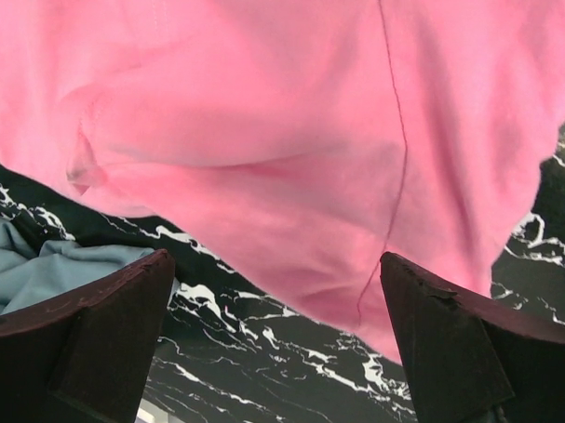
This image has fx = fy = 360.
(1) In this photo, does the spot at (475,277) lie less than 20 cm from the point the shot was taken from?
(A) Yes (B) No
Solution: A
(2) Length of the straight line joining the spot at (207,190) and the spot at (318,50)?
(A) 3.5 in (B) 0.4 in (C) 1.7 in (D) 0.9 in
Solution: A
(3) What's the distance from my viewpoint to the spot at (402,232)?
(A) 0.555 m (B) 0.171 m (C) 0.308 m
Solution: B
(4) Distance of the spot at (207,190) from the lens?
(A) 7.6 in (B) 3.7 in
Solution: A
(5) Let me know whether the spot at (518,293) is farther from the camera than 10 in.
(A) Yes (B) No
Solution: B
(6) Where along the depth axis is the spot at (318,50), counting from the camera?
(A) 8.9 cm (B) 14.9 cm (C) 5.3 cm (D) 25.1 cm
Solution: B
